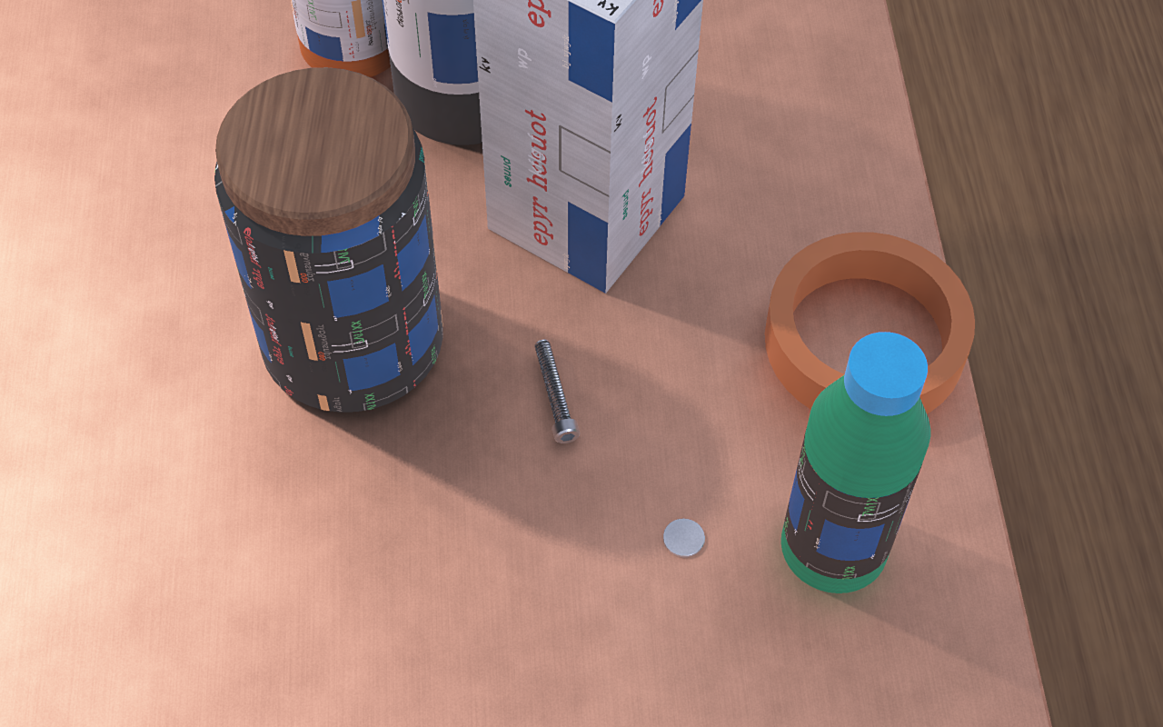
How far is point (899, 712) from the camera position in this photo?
73.1 centimetres

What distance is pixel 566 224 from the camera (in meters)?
0.820

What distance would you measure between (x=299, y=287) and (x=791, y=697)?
0.903 feet

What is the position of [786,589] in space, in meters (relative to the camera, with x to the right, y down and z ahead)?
(0.092, 0.101, 0.762)

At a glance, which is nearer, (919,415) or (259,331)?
(919,415)

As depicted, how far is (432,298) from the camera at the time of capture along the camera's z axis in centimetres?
78.0

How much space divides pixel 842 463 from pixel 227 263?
349 mm

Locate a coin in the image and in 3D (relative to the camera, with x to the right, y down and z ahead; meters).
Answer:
(683, 537), at (0.047, 0.079, 0.773)

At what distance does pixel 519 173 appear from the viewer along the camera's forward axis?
0.812 metres

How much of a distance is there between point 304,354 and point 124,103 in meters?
0.235

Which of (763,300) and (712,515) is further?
(763,300)

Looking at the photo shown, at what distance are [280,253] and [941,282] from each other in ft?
1.064

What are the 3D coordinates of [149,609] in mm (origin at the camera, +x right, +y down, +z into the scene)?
(-192, 109, 754)

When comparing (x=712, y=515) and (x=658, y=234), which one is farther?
(x=658, y=234)

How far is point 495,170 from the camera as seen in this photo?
82.2 centimetres

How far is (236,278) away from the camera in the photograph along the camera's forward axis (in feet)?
2.792

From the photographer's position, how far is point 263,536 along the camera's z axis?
77.4 cm

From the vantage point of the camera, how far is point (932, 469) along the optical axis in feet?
2.610
